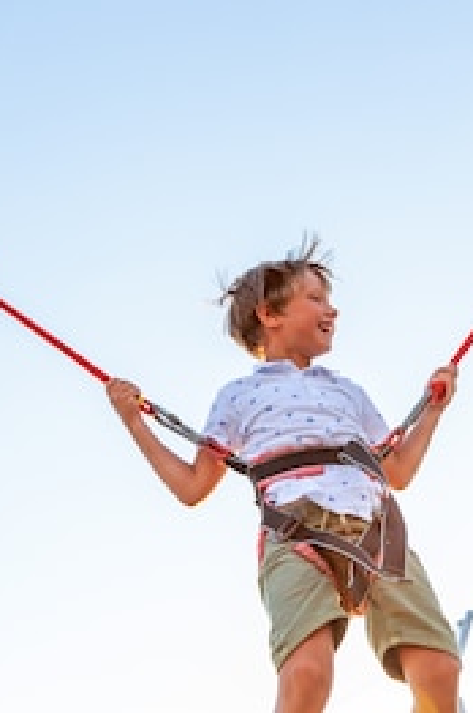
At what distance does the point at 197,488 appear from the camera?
8.68 ft

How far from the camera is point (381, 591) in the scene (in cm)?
242

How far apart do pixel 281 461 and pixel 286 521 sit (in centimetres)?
17

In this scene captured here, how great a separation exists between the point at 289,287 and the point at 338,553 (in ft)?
2.87

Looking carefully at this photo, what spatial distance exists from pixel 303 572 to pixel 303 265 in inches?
36.5

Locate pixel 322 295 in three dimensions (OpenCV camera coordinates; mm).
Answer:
(216, -150, 3070)

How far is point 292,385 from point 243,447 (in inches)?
7.9

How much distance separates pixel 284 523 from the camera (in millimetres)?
2447

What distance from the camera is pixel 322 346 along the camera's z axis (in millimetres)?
3038

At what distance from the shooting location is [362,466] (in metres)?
2.57

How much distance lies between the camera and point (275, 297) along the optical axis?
3052 millimetres

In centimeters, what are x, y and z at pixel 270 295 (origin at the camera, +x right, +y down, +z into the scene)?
(9, -15, 306)

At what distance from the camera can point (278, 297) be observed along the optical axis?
3.05 m

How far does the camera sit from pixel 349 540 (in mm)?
2399

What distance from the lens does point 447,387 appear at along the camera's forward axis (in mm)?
2831

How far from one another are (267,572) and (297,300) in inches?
31.0

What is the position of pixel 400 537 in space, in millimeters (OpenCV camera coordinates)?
(338, 371, 2479)
